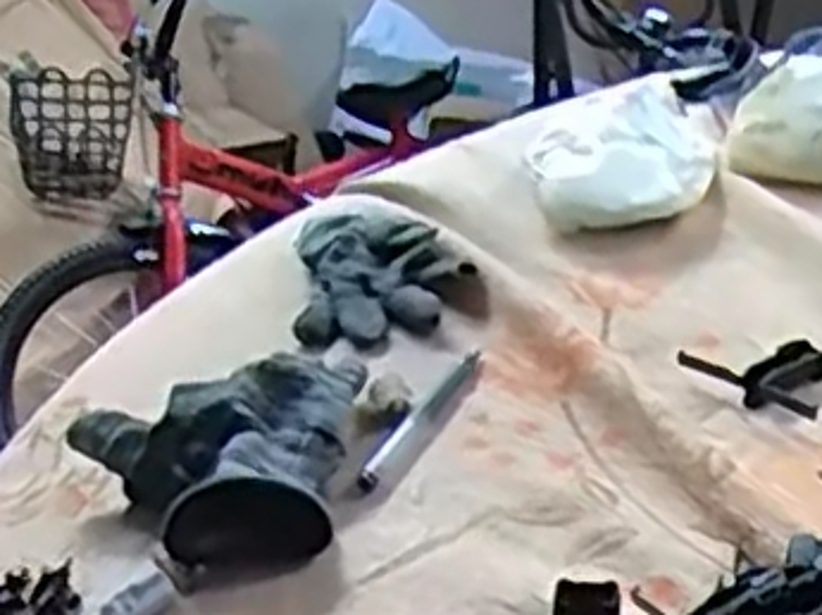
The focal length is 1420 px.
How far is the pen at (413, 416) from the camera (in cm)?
66.0
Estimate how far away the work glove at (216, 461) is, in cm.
59.1
